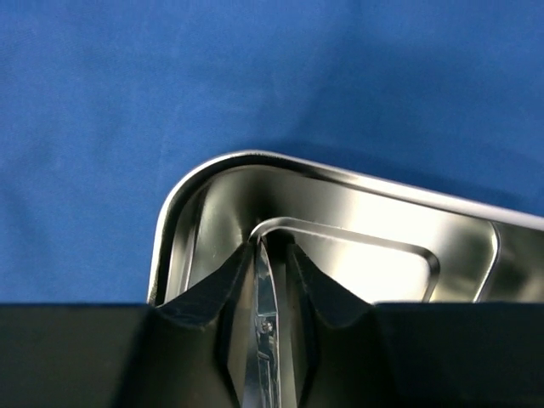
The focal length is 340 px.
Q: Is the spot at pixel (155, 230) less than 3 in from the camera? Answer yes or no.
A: no
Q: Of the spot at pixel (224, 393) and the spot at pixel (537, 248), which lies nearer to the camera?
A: spot at pixel (224, 393)
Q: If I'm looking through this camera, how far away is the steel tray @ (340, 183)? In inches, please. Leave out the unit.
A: 5.4
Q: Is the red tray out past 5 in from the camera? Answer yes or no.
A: no red tray visible
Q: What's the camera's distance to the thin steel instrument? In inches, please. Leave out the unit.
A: 6.0
